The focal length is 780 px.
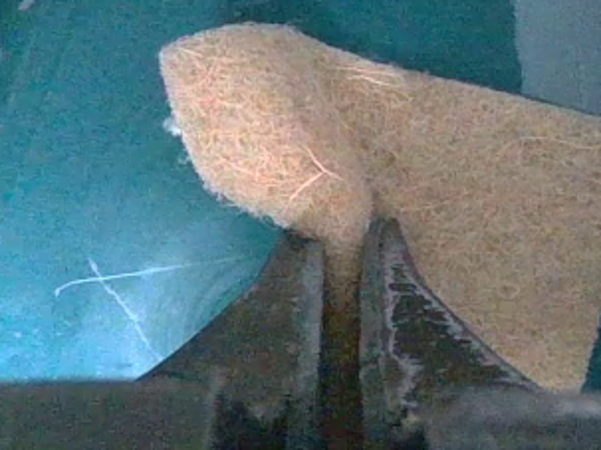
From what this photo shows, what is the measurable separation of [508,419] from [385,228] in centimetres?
9.9

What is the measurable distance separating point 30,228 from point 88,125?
0.074 ft

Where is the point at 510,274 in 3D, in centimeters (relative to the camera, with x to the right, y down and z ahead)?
(3.7, 0.9, 13.7)

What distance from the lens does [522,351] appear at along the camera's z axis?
14.1cm

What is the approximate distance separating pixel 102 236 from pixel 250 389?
8.3cm

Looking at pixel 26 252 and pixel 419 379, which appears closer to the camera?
pixel 419 379

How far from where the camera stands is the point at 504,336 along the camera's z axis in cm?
14.0

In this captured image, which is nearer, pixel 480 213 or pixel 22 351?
pixel 480 213

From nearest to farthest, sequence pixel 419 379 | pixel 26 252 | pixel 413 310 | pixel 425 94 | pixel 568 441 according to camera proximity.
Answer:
pixel 568 441, pixel 419 379, pixel 413 310, pixel 425 94, pixel 26 252

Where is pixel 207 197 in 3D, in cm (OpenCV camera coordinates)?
(-1.7, -0.5, 14.7)

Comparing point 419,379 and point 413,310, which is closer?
point 419,379

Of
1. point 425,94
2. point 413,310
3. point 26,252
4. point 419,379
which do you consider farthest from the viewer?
point 26,252

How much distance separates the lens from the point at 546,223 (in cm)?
13.5

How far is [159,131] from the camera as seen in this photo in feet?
0.473

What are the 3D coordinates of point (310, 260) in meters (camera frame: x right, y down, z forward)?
(0.002, 0.005, 0.117)

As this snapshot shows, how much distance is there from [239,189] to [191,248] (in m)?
0.023

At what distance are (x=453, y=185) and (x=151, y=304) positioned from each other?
0.061 metres

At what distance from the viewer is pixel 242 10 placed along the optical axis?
138 mm

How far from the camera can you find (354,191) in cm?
13.1

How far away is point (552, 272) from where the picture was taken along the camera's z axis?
5.41 inches

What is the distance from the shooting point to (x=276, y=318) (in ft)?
0.314

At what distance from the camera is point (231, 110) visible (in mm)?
128

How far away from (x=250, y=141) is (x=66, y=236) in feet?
0.144
